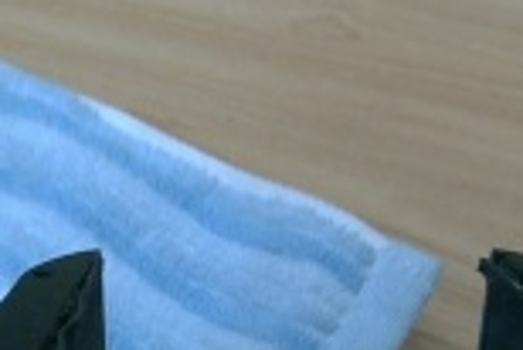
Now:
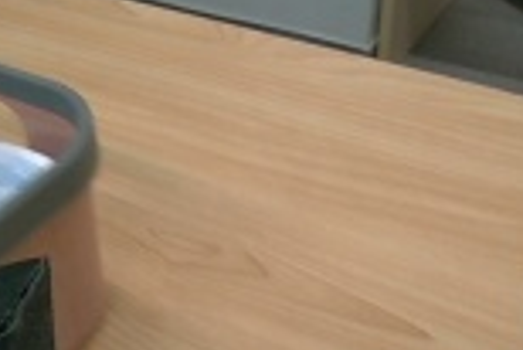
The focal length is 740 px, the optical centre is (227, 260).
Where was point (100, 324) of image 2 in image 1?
out of view
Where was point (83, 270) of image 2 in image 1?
out of view
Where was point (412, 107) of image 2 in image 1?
out of view
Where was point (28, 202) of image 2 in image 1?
out of view
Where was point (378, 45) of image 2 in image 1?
out of view
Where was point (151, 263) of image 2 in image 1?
out of view
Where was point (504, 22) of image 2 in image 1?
out of view
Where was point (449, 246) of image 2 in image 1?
out of view
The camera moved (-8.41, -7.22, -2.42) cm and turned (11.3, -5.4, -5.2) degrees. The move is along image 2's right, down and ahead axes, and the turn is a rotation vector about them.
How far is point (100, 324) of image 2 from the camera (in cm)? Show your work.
Same point in image 1: out of view, so can't triangulate
Estimated depth ≈ 28.9 cm
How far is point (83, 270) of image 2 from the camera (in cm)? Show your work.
Same point in image 1: out of view, so can't triangulate
Estimated depth ≈ 26.1 cm
